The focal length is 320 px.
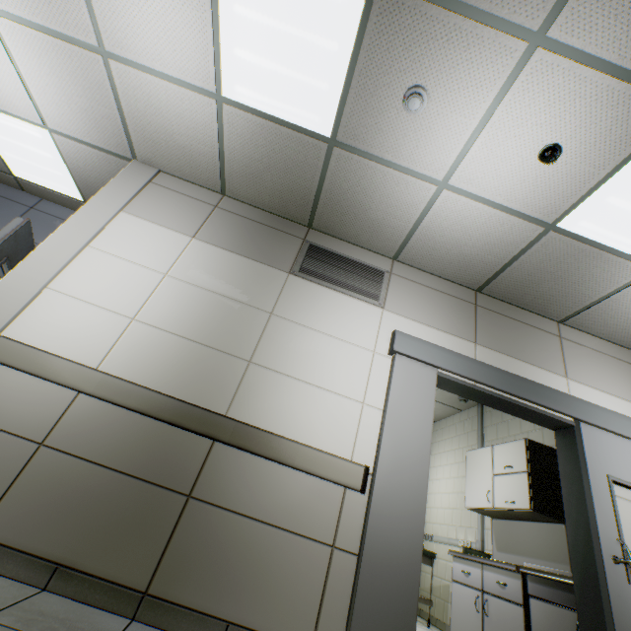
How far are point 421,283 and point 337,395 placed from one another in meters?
1.63

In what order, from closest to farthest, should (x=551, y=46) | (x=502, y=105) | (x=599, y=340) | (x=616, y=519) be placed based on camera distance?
(x=551, y=46)
(x=502, y=105)
(x=616, y=519)
(x=599, y=340)

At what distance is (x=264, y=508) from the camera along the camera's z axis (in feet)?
6.92

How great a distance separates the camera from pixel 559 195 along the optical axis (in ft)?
8.13

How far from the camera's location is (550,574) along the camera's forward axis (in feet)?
9.28

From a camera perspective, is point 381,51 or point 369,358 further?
point 369,358

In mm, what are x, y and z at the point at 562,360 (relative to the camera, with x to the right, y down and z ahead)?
(2596, 472, 3316)

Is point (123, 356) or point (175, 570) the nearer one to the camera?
point (175, 570)

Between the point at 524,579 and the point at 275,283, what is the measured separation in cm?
382

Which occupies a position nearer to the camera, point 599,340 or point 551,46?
point 551,46

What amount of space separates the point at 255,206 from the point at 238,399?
6.96 feet

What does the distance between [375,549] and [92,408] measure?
213 centimetres

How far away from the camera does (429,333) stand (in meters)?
3.12

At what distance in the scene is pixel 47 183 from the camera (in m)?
4.14

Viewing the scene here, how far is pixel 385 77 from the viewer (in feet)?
7.15

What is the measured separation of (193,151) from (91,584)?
3388 millimetres

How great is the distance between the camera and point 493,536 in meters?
4.36

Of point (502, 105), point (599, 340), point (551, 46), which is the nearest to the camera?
point (551, 46)

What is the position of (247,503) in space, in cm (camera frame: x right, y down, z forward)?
(-45, 125, 210)

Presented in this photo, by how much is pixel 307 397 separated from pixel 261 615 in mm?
1319

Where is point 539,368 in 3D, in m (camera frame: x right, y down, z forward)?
(2.27, 0.53, 3.20)

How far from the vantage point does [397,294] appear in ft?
10.8

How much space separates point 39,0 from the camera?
2.41 meters
